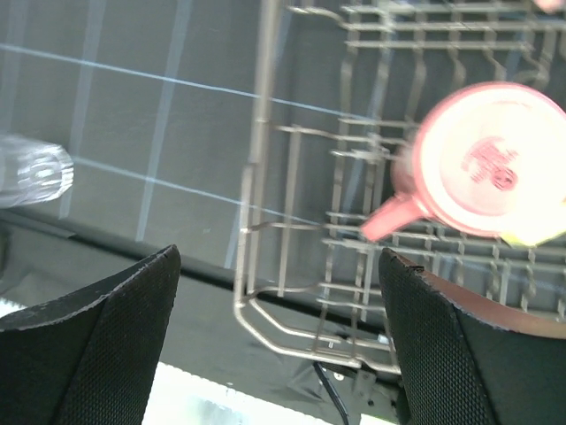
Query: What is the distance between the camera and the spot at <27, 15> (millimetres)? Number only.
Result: 396
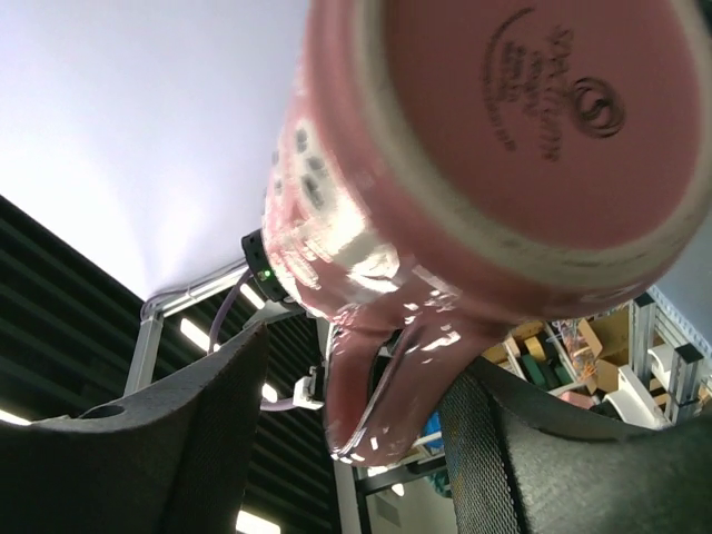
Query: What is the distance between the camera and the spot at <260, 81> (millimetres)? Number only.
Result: 648
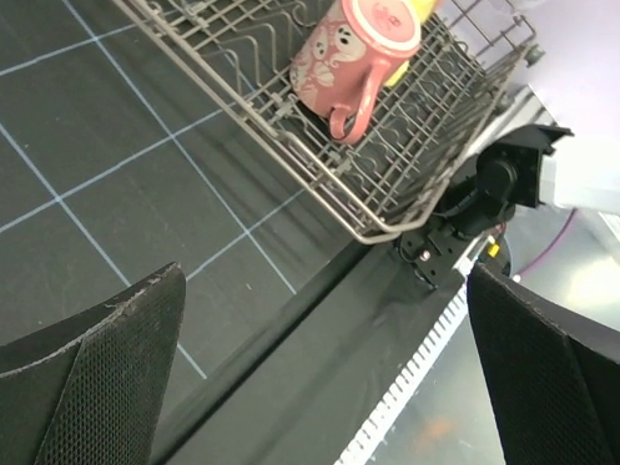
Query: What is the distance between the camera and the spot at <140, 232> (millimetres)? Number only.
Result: 401
